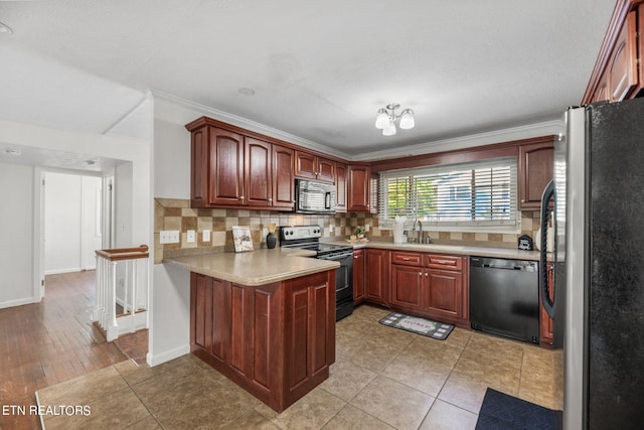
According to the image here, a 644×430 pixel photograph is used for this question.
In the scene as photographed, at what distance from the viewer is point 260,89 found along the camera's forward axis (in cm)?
243

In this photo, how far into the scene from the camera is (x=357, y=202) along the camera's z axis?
14.3 feet

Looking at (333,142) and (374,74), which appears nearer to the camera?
(374,74)

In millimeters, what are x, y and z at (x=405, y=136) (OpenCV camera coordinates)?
(1146, -1084, 3820)

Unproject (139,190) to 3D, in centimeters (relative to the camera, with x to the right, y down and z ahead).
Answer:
(-260, -34, 393)

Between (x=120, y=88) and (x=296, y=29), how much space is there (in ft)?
5.97

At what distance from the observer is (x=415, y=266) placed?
140 inches

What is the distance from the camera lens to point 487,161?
356 centimetres

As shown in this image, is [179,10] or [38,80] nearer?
[179,10]

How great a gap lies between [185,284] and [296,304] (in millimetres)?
1328

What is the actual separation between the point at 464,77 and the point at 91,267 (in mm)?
8439

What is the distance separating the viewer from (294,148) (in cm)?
330

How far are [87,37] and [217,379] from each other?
8.42ft

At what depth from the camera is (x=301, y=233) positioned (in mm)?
3723

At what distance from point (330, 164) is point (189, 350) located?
2.75 metres

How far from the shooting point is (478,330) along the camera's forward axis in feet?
10.2

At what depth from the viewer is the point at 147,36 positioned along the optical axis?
174 centimetres

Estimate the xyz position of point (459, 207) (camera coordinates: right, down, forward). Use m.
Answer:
(1.90, -0.10, 3.83)

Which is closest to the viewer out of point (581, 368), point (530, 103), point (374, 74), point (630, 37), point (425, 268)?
point (581, 368)

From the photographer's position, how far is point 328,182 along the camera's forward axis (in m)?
3.87

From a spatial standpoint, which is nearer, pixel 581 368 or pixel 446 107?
pixel 581 368

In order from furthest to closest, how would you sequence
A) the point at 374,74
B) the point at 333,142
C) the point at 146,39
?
the point at 333,142, the point at 374,74, the point at 146,39

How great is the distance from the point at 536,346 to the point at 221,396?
297 cm
